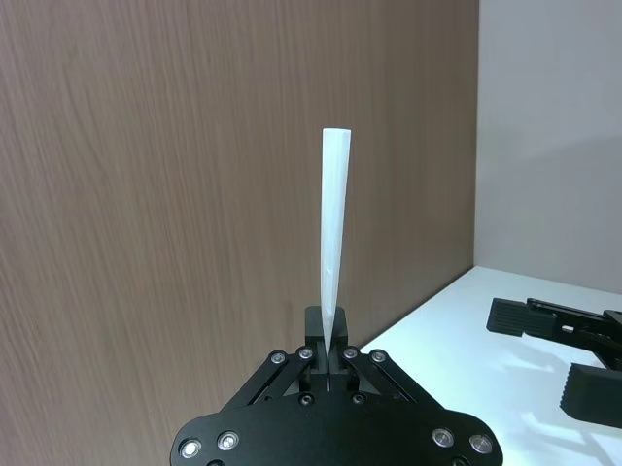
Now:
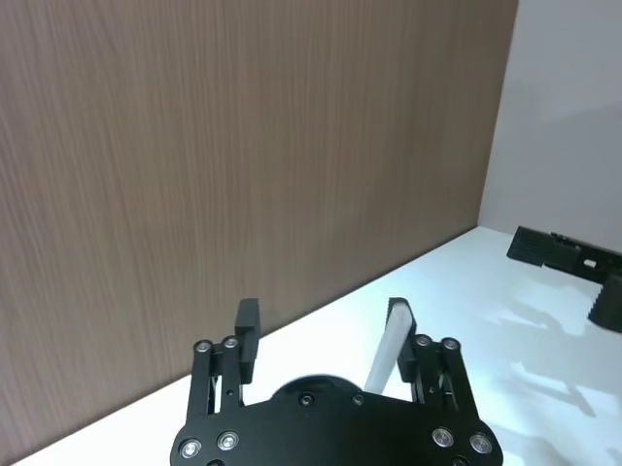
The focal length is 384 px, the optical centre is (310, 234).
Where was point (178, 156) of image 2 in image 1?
[168, 249]
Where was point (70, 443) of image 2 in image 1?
out of view
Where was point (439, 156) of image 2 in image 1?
[424, 207]
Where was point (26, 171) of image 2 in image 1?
[23, 286]
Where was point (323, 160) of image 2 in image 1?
[309, 230]
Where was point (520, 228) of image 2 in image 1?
[495, 300]
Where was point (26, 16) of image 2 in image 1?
[22, 149]
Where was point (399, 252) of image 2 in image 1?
[397, 305]
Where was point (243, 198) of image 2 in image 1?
[235, 278]
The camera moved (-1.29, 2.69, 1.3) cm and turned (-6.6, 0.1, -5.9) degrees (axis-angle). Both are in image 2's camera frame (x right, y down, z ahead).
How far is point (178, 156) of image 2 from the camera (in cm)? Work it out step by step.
Match in image 1: (168, 249)
Lens distortion: small
With the camera's turn undone = (168, 249) rotated by (6.6, -0.1, 5.9) degrees = (168, 190)
Disparity in y = 190 − 156 = 34 px
Pixels from centre = 190 − 234 = -44 px
Depth = (focal length × move down − pixels from centre × move ahead) ÷ disparity = (384 × 2.69 − (-44) × 1.3) ÷ 34 = (1032.96 − (-57.2)) ÷ 34 = 1090.16 ÷ 34 = 32.1 cm
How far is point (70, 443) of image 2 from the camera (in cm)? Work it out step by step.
Match in image 1: out of view, so can't triangulate
Depth ≈ 32.8 cm
